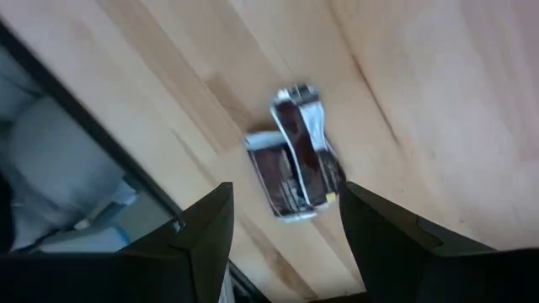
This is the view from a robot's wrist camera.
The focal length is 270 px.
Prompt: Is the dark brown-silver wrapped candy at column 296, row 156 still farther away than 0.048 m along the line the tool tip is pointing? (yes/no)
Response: Yes

